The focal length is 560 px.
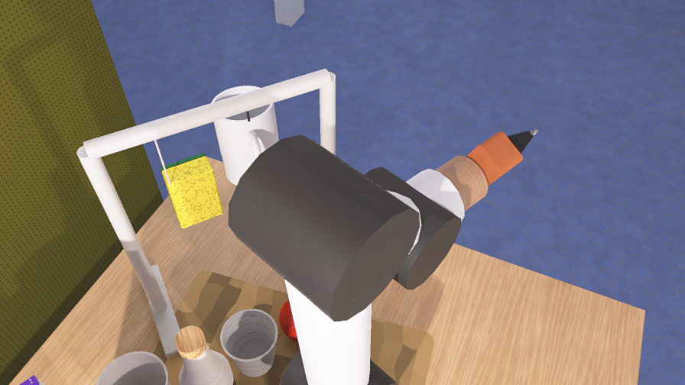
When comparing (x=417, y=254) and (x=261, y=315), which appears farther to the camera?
(x=261, y=315)

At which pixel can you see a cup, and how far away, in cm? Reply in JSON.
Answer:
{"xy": [250, 341], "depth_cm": 82.5}

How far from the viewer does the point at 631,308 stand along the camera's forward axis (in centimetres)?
87.8

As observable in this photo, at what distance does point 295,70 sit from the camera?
8.437 ft

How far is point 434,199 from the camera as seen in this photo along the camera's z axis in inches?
24.54

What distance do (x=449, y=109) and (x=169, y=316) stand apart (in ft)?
5.916

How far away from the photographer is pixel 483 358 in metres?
0.823

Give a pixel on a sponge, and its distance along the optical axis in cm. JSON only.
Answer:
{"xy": [193, 189], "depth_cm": 71.3}

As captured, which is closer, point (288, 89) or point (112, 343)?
point (288, 89)

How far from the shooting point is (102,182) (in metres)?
0.627

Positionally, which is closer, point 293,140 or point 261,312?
point 293,140

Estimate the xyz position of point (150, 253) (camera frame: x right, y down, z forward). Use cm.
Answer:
(-31.9, 10.1, 93.6)

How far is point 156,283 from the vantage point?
2.638 ft

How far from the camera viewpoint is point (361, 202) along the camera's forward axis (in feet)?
1.241

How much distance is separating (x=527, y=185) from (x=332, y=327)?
180.5cm

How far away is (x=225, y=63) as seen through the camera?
259.9 cm

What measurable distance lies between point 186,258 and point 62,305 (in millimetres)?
347

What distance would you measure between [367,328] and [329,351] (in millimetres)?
41

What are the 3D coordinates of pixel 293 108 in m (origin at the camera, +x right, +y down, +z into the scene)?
(-0.210, -0.360, 2.405)
